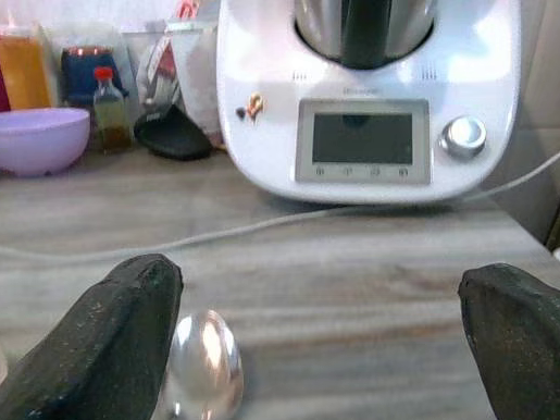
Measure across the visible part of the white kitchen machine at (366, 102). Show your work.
True size ≈ 27.6 cm
Endpoints: (219, 102), (518, 102)
Size in the image = 518 - 219 = 299 px
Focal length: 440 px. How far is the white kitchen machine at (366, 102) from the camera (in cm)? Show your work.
Depth = focal length × true size / size in the image = 440 × 27.6 / 299 = 40.6 cm
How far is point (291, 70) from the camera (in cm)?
43.5
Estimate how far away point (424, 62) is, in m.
0.419
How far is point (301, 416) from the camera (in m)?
0.204
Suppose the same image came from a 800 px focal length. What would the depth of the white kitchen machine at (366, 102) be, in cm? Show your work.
Depth = focal length × true size / size in the image = 800 × 27.6 / 299 = 73.8 cm
